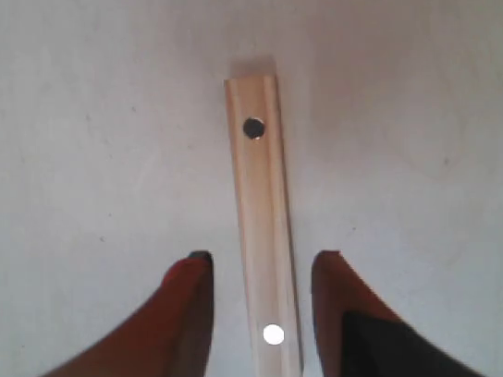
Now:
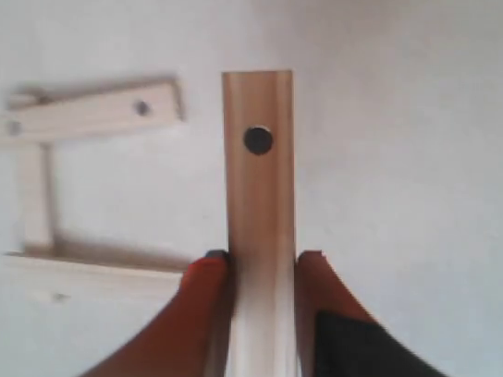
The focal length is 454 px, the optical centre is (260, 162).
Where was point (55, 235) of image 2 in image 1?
out of view
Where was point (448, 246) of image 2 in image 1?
[215, 123]
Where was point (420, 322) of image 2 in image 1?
[194, 211]
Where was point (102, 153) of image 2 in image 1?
out of view
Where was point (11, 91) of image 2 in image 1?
out of view
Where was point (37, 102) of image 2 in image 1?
out of view
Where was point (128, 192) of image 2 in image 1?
out of view
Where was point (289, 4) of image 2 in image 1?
out of view
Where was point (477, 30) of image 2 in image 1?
out of view
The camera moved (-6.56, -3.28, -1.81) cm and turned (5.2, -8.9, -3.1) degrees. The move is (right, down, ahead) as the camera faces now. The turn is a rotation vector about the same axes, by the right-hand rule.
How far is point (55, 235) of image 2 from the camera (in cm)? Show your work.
Same point in image 1: out of view, so can't triangulate
Depth: about 24.7 cm
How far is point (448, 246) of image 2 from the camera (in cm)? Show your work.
Same point in image 1: (215, 123)
Lens distortion: small
Corrected for the turn = (215, 123) rotated by (-5.2, 8.9, 3.1) degrees = (287, 164)
Disparity in x = 287 - 448 = -161 px
Pixels from centre = 287 - 260 = 27 px
Depth = (focal length * move right - pixels from centre * move ahead) / disparity = (454 * (-6.56) - 27 * (-1.81)) / (-161) = (-2978.24 - (-48.87)) / (-161) = -2929.37 / (-161) = 18.2 cm
